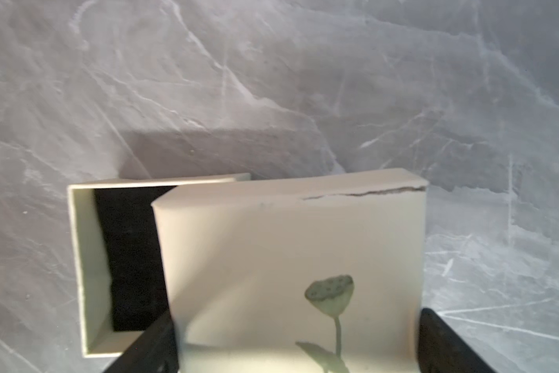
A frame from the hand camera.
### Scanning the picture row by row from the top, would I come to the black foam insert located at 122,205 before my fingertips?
Yes.

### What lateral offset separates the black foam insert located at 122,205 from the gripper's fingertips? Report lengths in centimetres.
It's 10 centimetres to the left.

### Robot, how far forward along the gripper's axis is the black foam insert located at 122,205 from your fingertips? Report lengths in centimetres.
About 6 centimetres, forward only.

